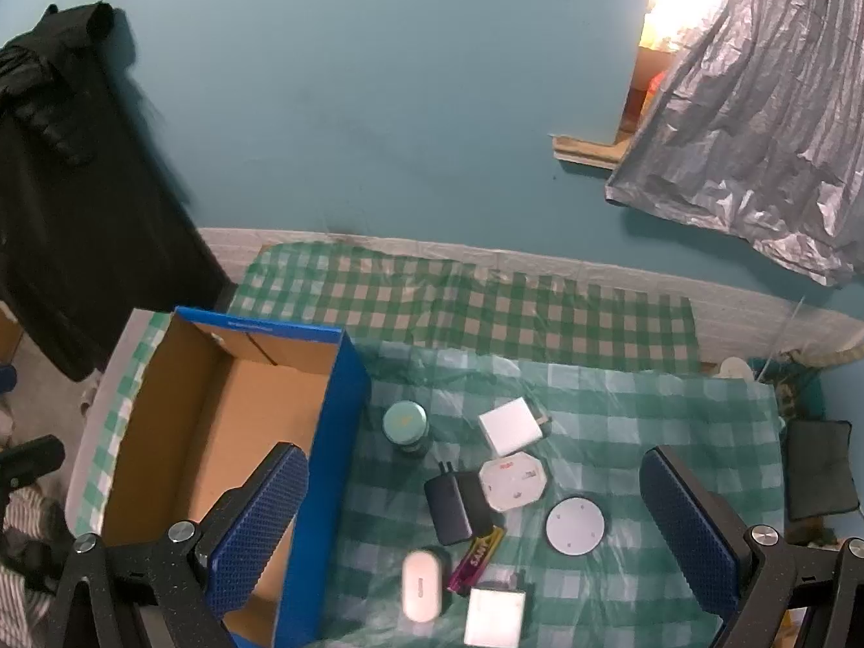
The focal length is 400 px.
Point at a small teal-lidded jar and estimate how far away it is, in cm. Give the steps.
Position in the image: (406, 429)
Edges: (405, 400), (405, 453)
Apparent size = 453 - 400 = 53 px
Actual size ≈ 4.9 cm
Depth = focal length × actual size / apparent size = 400 × 4.9 / 53 = 37.0 cm
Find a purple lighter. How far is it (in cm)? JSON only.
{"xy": [477, 558], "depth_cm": 33.8}
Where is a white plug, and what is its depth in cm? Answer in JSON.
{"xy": [511, 485], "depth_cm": 36.5}
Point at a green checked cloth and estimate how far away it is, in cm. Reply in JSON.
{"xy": [652, 435], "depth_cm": 40.5}
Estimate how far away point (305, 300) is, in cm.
91.5
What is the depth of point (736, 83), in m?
0.410
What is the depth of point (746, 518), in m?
0.345
